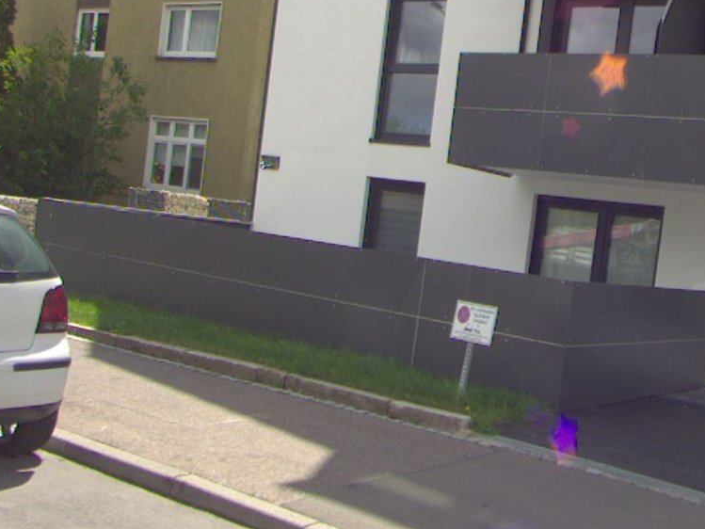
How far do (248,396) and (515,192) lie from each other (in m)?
6.07

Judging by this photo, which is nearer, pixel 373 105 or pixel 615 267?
pixel 615 267

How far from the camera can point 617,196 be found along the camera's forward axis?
11561 mm

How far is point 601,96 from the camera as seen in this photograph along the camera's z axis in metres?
10.1

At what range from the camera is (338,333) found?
9.68m

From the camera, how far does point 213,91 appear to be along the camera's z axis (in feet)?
79.2

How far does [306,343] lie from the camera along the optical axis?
987 cm

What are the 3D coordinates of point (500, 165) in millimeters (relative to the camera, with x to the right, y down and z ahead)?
(1757, -1134, 10947)

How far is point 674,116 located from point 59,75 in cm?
1849

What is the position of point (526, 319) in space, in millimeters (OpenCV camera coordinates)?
(1553, 471, 8184)

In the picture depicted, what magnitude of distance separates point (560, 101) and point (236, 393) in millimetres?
4987

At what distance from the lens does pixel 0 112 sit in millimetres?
22429

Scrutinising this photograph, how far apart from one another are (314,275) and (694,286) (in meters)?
4.57

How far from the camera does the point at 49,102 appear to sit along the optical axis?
25.2m

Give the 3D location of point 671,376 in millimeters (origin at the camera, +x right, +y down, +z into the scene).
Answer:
(3449, 1170, 9665)

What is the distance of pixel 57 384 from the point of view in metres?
5.58

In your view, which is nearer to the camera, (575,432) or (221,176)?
(575,432)

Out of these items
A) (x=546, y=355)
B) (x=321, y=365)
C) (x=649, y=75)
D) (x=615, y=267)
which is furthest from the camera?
(x=615, y=267)

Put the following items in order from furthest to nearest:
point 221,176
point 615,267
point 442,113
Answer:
point 221,176 → point 442,113 → point 615,267

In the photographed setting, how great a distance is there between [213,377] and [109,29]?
2045cm

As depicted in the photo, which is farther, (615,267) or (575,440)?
(615,267)

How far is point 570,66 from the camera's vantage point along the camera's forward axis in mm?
10354

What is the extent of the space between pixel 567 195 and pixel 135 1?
17583 millimetres
